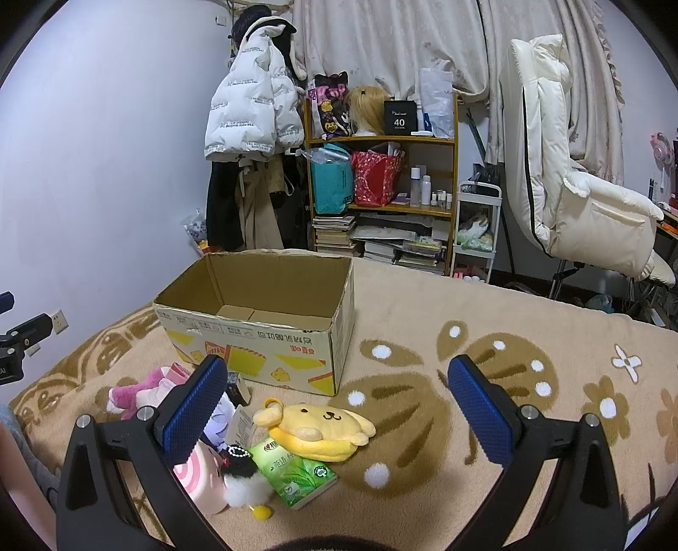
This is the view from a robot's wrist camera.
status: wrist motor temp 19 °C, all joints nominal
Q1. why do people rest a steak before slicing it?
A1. Resting lets the juices settle back into the meat so fewer run out when it's cut.

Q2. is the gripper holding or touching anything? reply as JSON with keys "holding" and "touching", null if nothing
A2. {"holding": null, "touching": null}

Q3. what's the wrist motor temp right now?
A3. 19 °C

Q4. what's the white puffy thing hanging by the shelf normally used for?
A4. Keeping warm in cold weather

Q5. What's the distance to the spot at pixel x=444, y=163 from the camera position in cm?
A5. 114.1

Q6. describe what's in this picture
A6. A gripper's two blue-padded fingers reach over a patterned blanket with an open cardboard box, some plush toys and a green packet, with a shelf, hanging coats and a white chair behind.

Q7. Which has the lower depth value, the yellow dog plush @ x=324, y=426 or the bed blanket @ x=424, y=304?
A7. yellow dog plush

